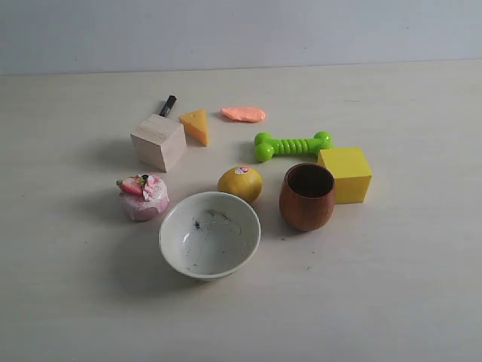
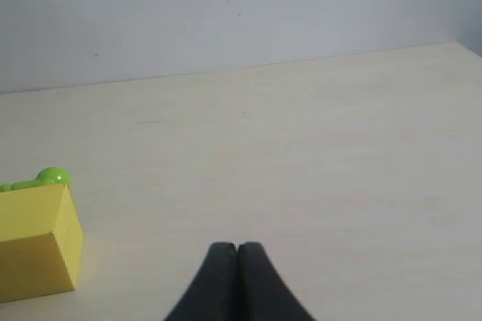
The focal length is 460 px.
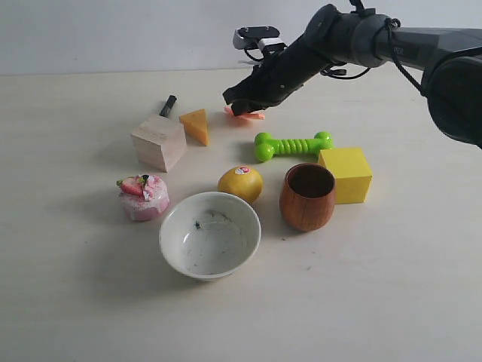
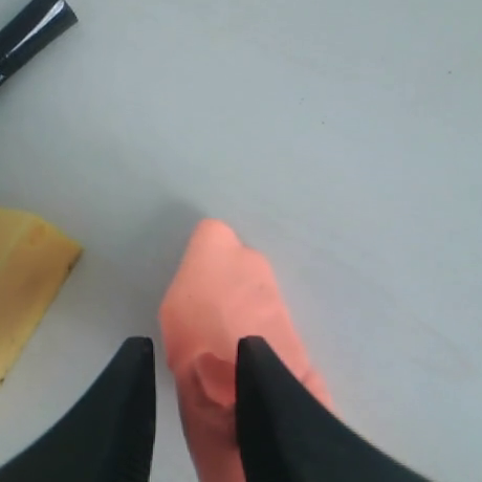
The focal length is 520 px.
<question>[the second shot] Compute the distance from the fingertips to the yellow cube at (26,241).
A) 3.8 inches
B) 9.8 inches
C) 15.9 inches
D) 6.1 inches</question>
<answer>B</answer>
